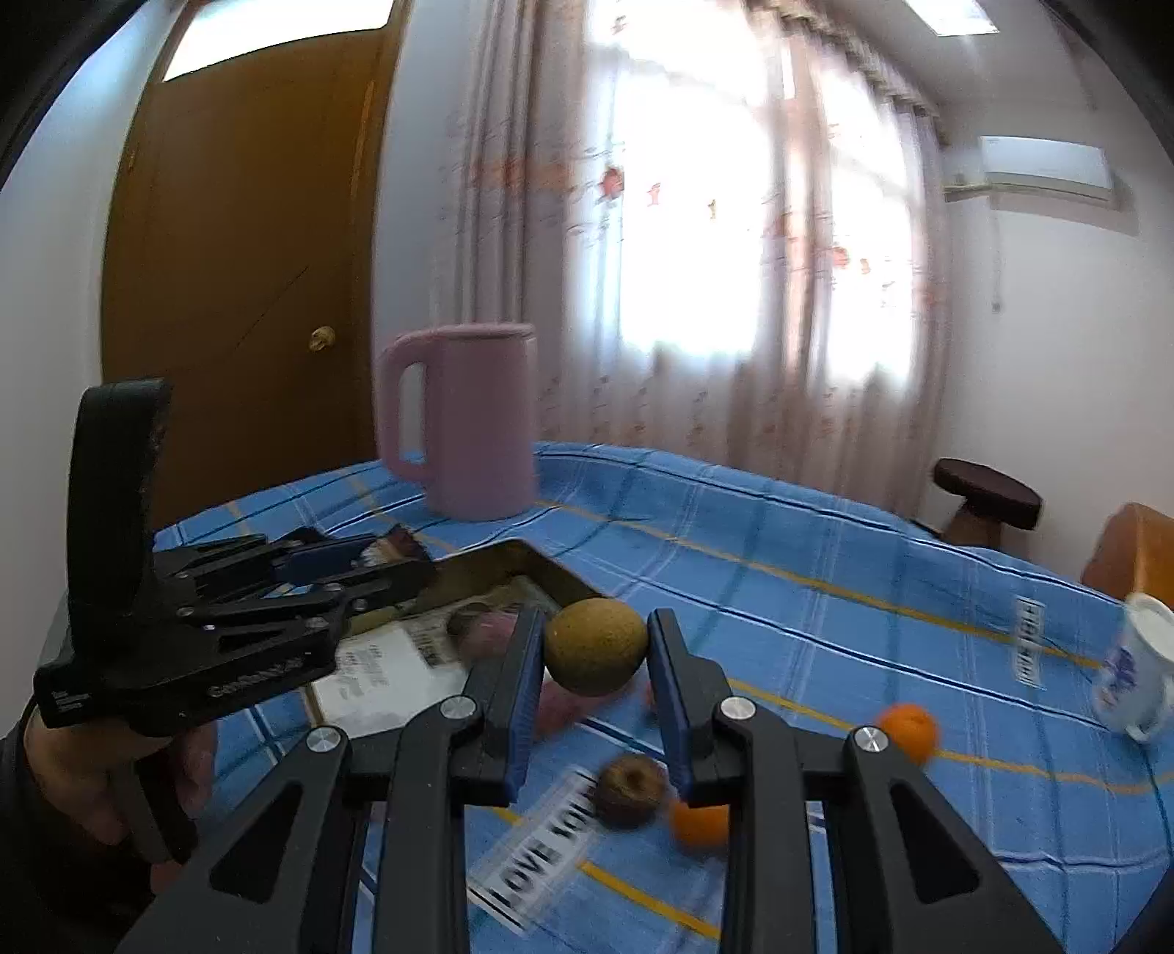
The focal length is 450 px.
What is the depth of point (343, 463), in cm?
107.3
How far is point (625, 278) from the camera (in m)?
1.07
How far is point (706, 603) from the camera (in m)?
0.36
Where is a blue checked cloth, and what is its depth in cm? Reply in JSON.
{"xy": [829, 610], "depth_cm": 34.6}
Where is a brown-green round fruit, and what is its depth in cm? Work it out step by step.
Location: (596, 641)
Endpoints: (595, 598), (595, 696)
Size in the image = 696 - 598 = 98 px
Real size ~ 2.5 cm
Depth = focal length * real size / size in the image = 450 * 2.5 / 98 = 11.5 cm
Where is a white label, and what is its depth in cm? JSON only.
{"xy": [523, 869], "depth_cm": 15.4}
